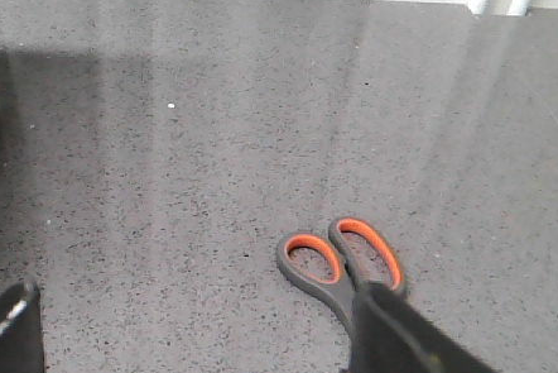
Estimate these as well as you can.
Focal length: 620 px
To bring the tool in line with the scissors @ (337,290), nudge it right.
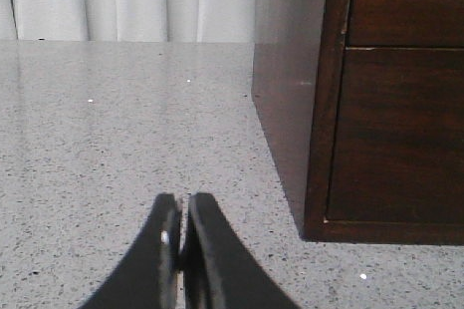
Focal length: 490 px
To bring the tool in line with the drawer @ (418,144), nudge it right.
